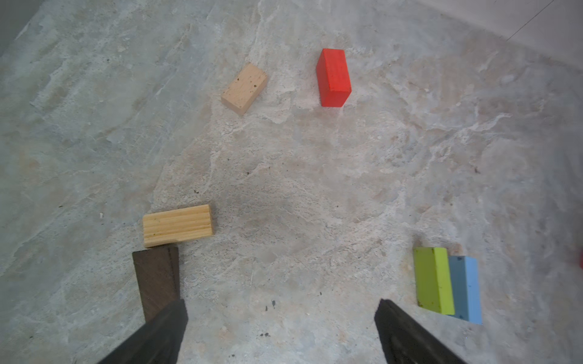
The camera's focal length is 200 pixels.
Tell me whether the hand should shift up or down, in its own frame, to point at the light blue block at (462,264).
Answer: down
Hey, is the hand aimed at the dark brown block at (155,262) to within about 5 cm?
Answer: no
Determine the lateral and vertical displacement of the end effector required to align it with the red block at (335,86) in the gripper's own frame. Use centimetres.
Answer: right by 7 cm / up by 9 cm
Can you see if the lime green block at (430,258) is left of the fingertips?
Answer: no
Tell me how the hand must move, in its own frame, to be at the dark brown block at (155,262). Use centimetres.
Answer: left by 11 cm / down by 4 cm / forward by 7 cm
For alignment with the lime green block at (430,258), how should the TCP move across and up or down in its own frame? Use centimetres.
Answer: right by 16 cm / down by 7 cm
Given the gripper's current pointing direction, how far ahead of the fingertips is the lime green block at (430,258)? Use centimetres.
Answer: 10 cm
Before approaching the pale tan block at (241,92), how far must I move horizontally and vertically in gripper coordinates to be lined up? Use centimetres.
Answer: left by 4 cm / up by 8 cm
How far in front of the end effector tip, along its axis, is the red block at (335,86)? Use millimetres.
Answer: 213 mm
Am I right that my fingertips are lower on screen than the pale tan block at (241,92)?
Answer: yes
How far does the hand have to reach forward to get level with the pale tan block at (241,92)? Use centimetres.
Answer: 21 cm
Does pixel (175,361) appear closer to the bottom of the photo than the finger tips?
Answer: yes
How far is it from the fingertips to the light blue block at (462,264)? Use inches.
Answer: 9 in
